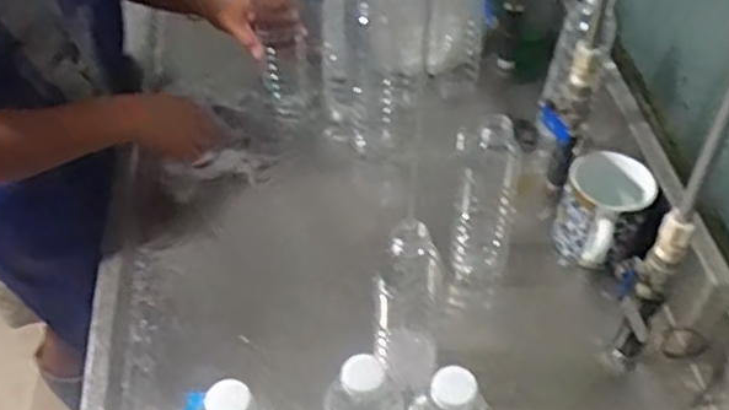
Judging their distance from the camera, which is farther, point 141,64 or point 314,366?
point 141,64

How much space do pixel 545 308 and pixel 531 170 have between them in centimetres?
21.9

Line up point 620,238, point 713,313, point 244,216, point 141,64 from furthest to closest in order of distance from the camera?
point 141,64
point 244,216
point 620,238
point 713,313

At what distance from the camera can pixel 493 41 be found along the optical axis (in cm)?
110.2

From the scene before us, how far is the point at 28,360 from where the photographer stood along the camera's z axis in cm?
174.7

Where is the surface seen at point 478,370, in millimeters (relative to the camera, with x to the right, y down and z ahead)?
(114, 164, 797)

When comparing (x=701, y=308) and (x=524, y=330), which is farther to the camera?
(x=524, y=330)

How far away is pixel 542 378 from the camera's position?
31.70 inches

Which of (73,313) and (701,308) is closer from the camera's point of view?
(701,308)

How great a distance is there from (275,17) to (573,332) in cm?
52.3

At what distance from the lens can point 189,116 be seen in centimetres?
99.6

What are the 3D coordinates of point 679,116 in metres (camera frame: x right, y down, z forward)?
(0.398, -0.113, 1.014)

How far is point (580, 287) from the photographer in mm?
892

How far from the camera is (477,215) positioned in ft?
2.78

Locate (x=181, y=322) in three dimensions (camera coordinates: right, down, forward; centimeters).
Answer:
(-19.2, 12.4, 85.6)

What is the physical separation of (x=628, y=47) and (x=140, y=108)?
61.5cm

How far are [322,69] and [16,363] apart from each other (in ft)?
3.57

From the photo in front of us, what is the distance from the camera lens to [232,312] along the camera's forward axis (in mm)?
867

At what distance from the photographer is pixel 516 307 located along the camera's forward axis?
2.960 feet

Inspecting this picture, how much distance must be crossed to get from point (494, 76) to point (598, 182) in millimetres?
331

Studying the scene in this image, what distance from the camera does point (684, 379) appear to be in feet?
2.59

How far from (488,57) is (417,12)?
0.16 m

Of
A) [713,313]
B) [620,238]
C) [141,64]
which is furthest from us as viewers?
[141,64]
